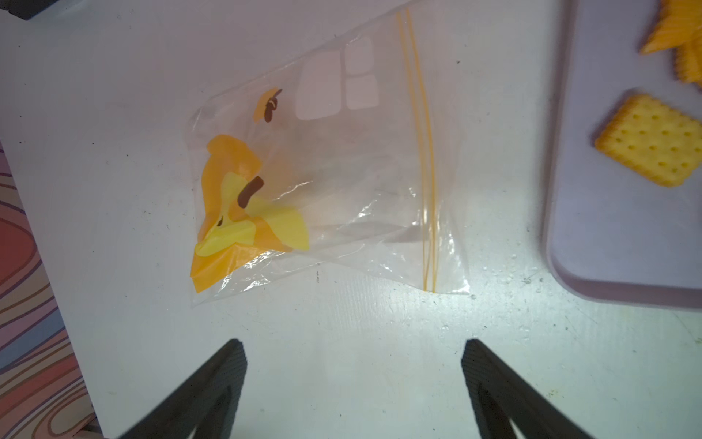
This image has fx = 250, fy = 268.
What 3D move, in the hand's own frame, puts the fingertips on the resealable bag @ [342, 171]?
0.8 cm to the left, 2.9 cm up, 12.7 cm forward
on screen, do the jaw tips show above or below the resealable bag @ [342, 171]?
below
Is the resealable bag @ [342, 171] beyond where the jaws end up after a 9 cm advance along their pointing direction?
yes
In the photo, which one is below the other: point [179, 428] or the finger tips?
point [179, 428]
